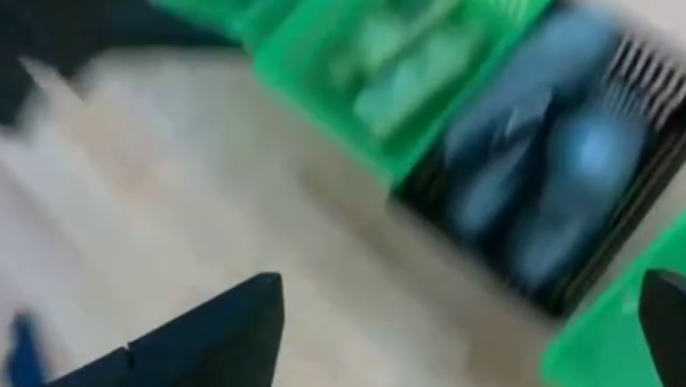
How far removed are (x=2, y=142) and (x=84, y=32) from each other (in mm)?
247

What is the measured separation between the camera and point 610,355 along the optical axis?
310 mm

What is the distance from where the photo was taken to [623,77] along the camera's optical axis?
301 mm

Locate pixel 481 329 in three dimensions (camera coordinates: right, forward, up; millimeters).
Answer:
(82, 332, -80)

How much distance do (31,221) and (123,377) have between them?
39.5 centimetres

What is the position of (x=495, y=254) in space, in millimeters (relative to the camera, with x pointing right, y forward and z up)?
(82, 302, -33)

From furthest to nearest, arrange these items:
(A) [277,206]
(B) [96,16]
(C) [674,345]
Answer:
(A) [277,206], (B) [96,16], (C) [674,345]

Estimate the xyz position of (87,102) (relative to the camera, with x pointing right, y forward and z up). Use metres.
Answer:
(-0.175, 0.430, 0.063)

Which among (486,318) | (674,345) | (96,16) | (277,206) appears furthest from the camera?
(277,206)

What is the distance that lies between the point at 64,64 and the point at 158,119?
177mm

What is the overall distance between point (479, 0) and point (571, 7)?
3.28 inches

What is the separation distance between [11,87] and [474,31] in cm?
24.5

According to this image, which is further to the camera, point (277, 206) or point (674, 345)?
point (277, 206)

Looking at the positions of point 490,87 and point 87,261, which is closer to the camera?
point 490,87

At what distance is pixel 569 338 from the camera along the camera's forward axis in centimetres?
26.7

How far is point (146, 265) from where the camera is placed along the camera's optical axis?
1.286 ft

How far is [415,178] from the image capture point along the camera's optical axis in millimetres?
307

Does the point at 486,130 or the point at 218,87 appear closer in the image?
the point at 486,130

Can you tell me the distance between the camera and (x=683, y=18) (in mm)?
340

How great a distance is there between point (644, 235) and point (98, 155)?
359mm

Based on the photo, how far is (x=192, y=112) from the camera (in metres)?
0.409

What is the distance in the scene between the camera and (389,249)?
13.98 inches

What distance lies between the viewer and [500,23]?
1.178 feet
